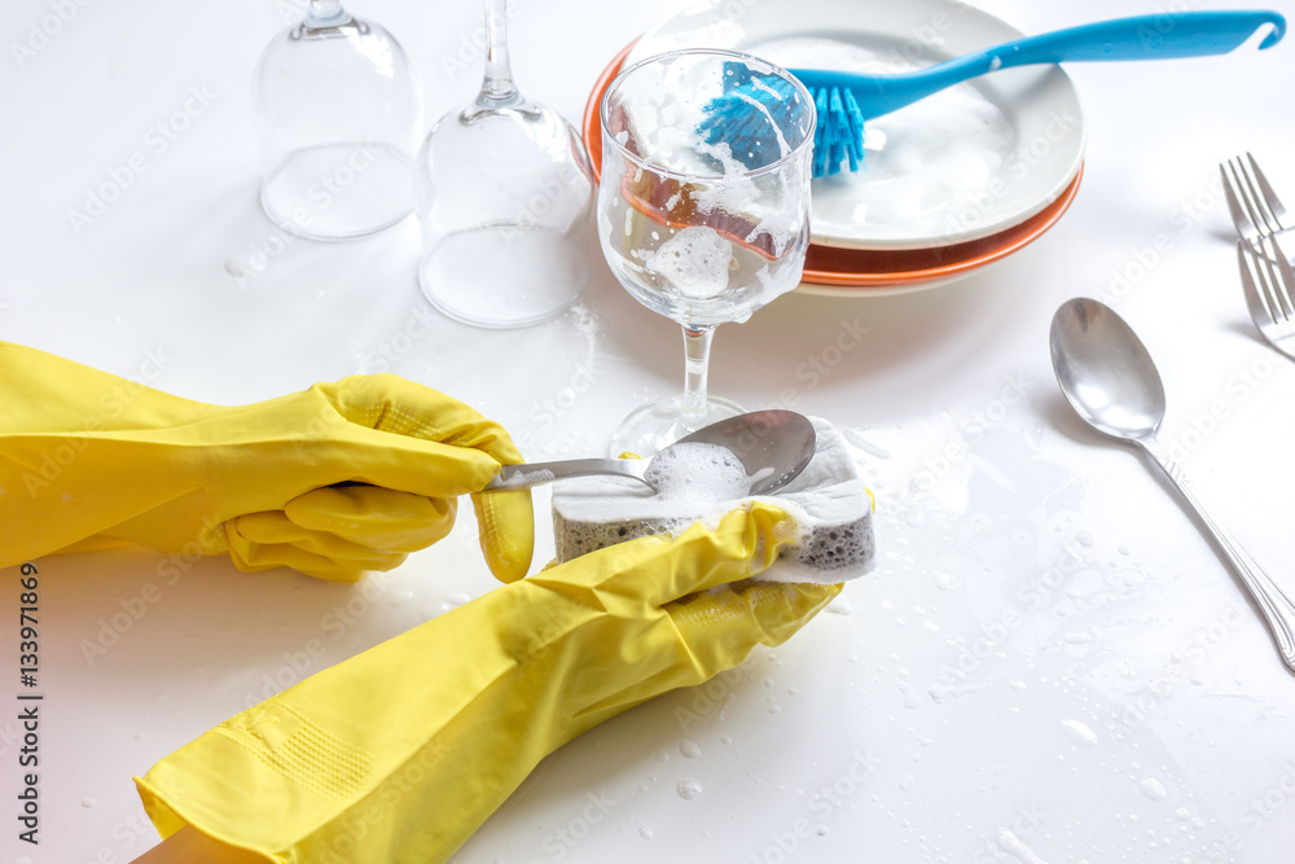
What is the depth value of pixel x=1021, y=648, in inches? 20.6 in
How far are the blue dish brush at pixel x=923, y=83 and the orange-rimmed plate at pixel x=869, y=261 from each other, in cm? 10.3 cm
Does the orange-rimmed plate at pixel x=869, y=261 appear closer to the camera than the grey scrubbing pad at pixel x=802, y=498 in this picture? no
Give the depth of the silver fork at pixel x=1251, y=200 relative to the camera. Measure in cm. 67.0 cm
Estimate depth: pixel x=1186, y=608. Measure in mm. 537 mm
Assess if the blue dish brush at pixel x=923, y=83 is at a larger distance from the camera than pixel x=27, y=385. yes
